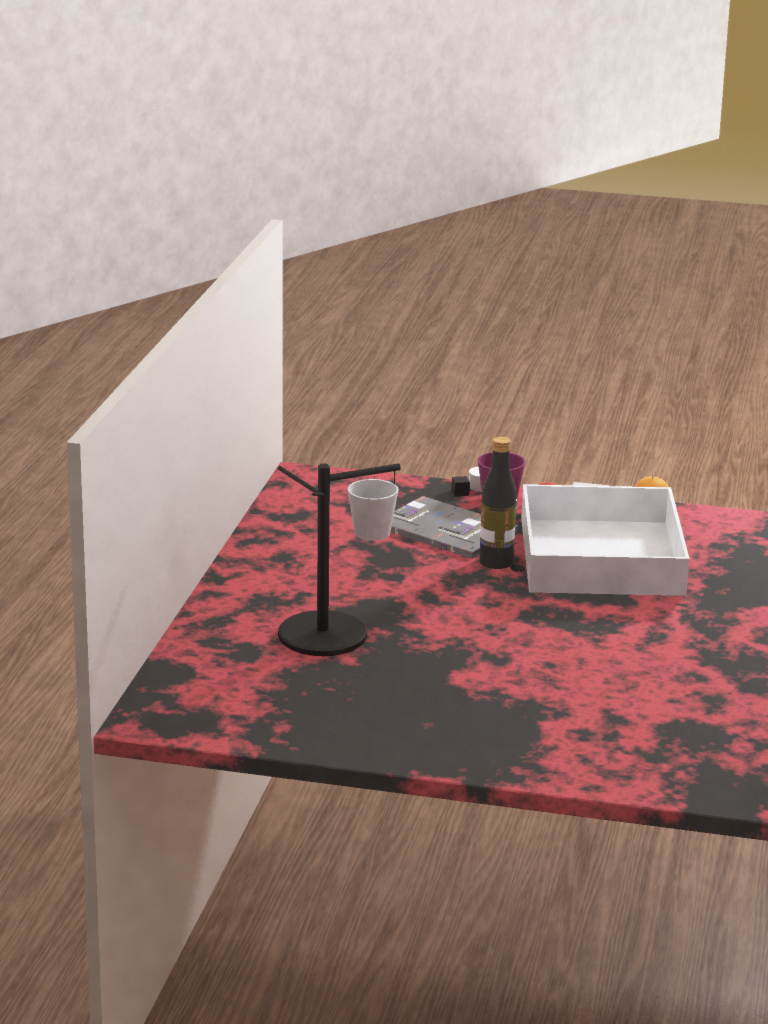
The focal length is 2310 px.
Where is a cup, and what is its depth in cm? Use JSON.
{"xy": [372, 508], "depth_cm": 367.5}
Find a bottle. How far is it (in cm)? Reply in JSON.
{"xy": [498, 510], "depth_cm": 398.3}
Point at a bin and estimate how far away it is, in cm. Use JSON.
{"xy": [603, 540], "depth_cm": 413.9}
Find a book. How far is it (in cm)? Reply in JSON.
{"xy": [440, 526], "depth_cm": 415.9}
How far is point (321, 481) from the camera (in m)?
3.66
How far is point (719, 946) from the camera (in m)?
4.14
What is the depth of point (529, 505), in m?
4.21
